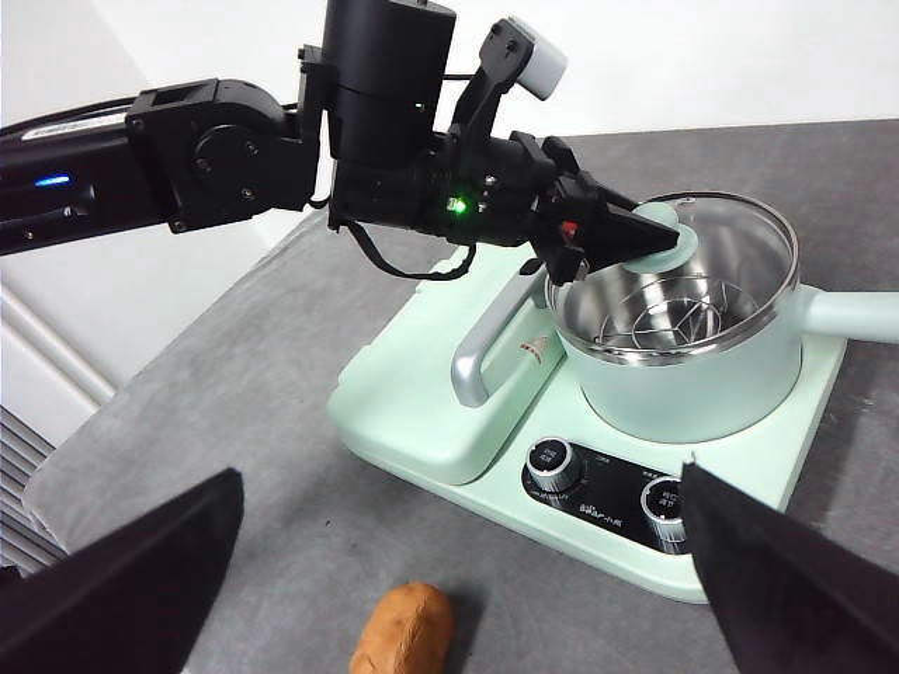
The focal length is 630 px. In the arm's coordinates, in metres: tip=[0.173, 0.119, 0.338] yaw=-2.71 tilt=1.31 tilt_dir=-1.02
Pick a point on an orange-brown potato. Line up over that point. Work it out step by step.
Orange-brown potato: at (408, 632)
Where the gripper would land: below the image
Offset right in the image ≈ -0.151 m
Offset up in the image ≈ 0.127 m
Image right, in the arm's axes = (cos(yaw), sin(yaw)) = (cos(-2.71), sin(-2.71)) = (-0.908, -0.418)
Image up, in the arm's axes = (-sin(yaw), cos(yaw)) = (0.418, -0.908)
Move = offset right * image right + offset up * image up = -0.151 * (-0.908, -0.418) + 0.127 * (0.418, -0.908) = (0.190, -0.052) m
New position = tip + move = (0.173, 0.119) + (0.190, -0.052) = (0.363, 0.067) m
Length of the move = sqrt(0.190^2 + (-0.052)^2) = 0.197 m
Lined up before the move (within 0.02 m)? 0.197 >= 0.02, so no
